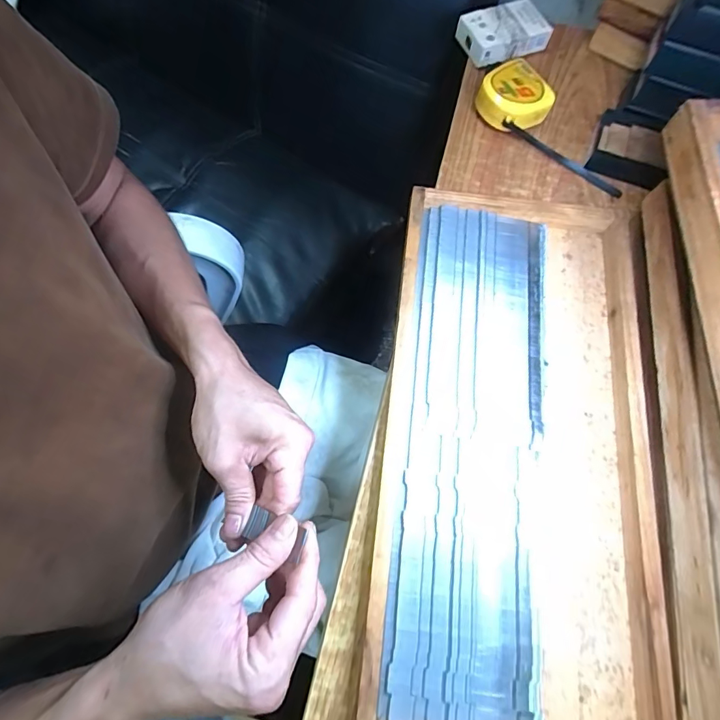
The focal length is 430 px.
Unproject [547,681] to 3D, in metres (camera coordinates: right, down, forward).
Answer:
(0.127, 0.219, 0.296)

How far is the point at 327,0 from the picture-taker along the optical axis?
2.539ft

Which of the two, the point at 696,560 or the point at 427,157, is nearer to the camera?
the point at 696,560

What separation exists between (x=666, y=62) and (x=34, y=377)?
562 millimetres

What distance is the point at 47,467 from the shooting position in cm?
24.4

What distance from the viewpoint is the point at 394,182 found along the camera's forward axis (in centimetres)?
98.6

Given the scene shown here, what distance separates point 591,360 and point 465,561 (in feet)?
0.66

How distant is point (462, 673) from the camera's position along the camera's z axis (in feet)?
0.95

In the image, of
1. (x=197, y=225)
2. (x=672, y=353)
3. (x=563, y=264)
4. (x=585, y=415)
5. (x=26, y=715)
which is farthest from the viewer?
(x=197, y=225)

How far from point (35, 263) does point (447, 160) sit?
1.228 ft

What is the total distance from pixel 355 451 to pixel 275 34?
0.81 meters

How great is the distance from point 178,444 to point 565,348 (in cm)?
34.2

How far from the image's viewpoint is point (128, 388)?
0.30m

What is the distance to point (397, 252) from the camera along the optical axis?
2.814ft

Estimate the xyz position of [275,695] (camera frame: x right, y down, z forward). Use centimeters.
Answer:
(-4.4, 17.5, 22.3)

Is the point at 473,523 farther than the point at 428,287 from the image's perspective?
No

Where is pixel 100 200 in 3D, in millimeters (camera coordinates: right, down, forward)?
(-223, -136, 364)

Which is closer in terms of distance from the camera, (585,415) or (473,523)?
(473,523)

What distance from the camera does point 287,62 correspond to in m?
0.86

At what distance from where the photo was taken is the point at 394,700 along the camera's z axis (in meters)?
0.28

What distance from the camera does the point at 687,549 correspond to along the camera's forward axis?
292 millimetres

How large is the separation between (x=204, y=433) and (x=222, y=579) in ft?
0.32

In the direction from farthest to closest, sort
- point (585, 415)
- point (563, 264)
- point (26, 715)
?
point (563, 264)
point (585, 415)
point (26, 715)
